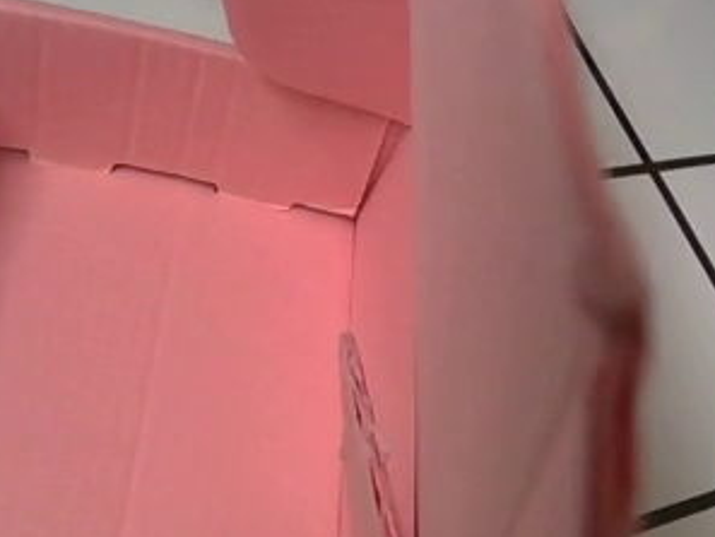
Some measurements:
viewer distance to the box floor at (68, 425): 7.8 inches.
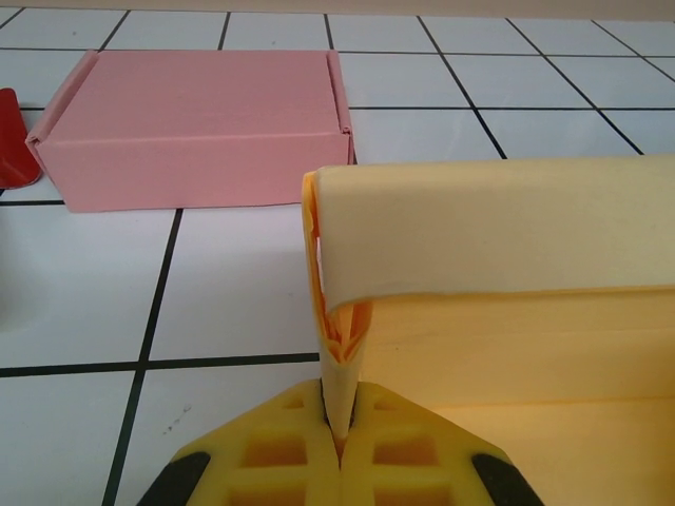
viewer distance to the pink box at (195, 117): 8.3 inches.
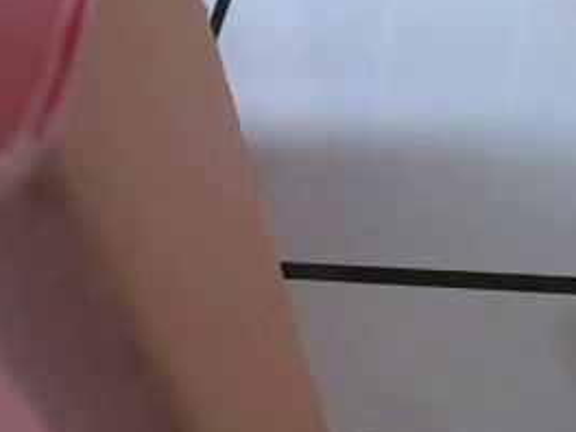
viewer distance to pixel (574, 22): 8.1 inches.
